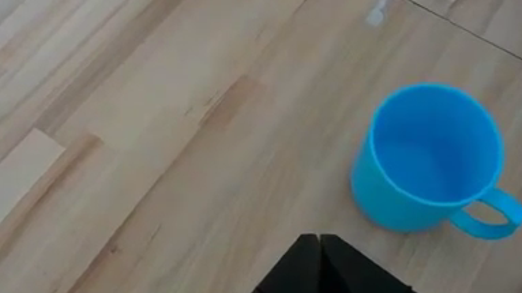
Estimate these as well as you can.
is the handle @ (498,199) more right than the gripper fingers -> yes
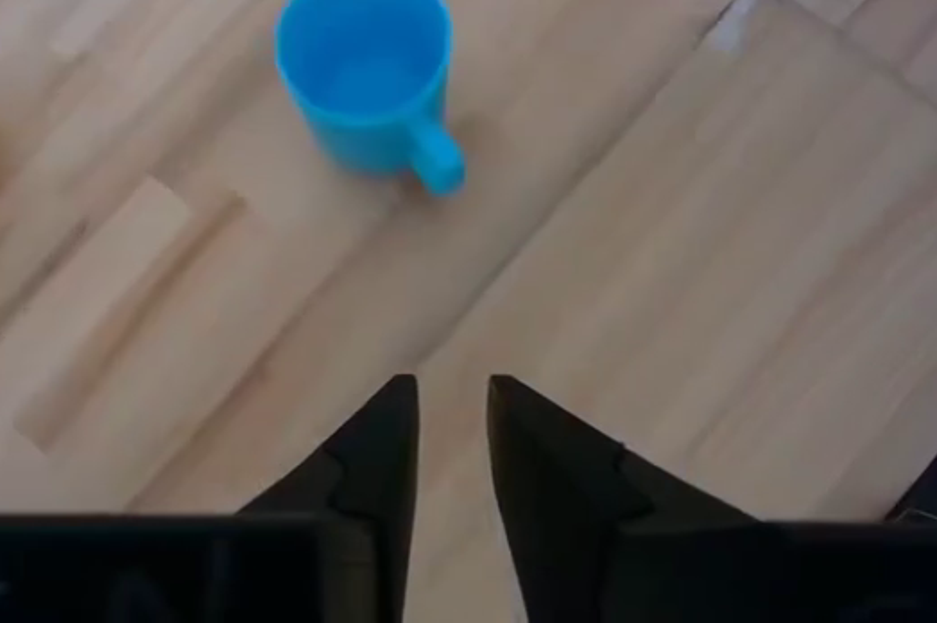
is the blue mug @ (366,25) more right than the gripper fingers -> no
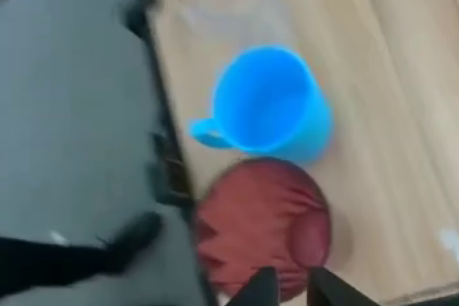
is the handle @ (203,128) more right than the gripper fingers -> no
